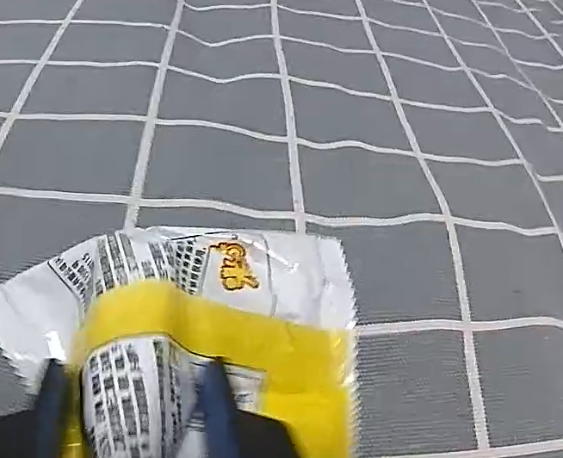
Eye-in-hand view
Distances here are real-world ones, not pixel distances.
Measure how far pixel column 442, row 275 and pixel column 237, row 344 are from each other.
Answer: 7.6 cm.
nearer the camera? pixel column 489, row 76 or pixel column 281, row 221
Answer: Pixel column 281, row 221.
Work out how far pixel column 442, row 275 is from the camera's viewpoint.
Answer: 15.3 cm.
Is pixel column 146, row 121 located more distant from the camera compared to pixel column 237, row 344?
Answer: Yes.
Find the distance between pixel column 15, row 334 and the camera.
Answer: 10.8 cm.
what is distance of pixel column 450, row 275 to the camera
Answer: 15.4 cm.
